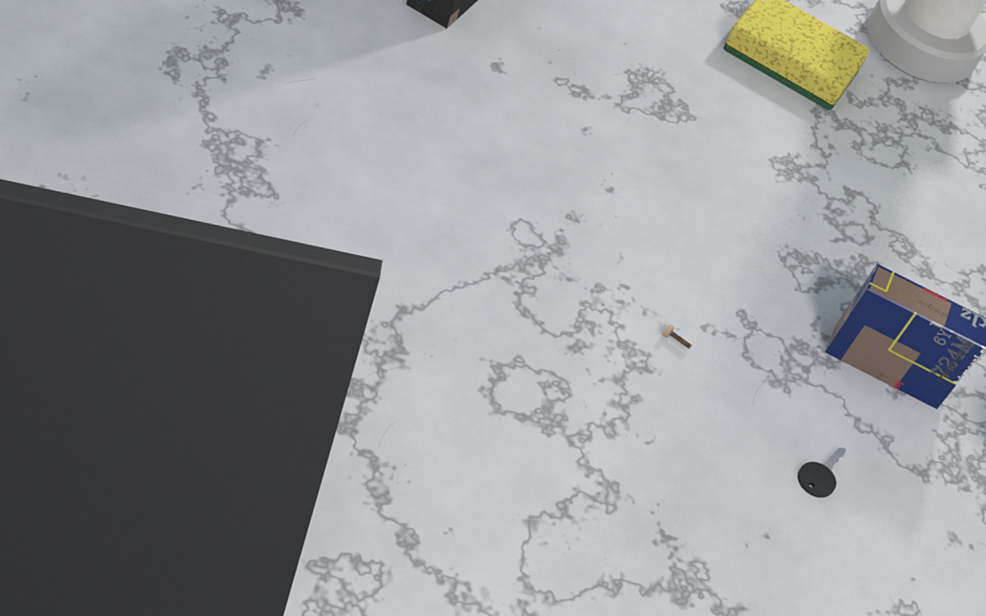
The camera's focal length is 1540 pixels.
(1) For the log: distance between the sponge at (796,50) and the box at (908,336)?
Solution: Roughly 31.6 cm in a straight line.
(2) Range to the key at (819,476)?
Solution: It's 103.3 cm away.
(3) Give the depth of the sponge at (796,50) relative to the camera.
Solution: 127.6 cm.
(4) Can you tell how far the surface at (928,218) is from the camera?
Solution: The surface at (928,218) sits about 122.7 cm away.
